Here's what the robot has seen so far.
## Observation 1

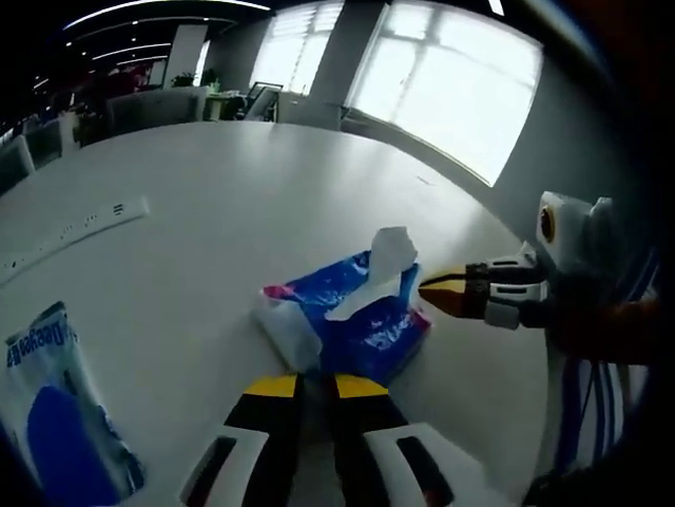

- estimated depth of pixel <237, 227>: 24 cm
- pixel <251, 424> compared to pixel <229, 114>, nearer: pixel <251, 424>
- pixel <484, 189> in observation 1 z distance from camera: 144 cm
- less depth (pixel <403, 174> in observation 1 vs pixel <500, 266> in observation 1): pixel <500, 266> in observation 1
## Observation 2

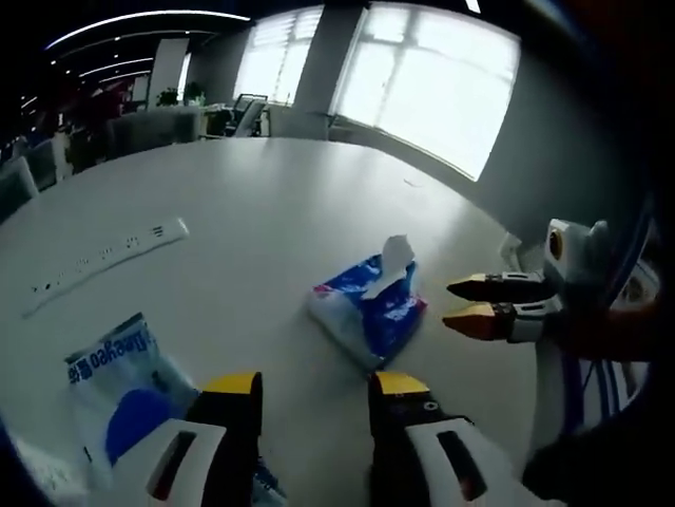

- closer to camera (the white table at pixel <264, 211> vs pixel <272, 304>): pixel <272, 304>
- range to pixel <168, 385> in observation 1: 11 cm
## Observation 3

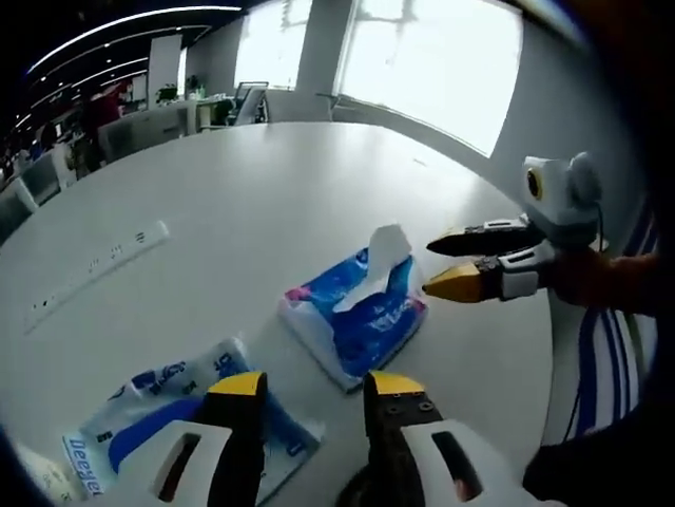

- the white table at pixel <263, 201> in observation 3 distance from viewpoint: 34 cm
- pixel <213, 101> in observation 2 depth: 300 cm
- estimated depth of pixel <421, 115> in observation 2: 161 cm
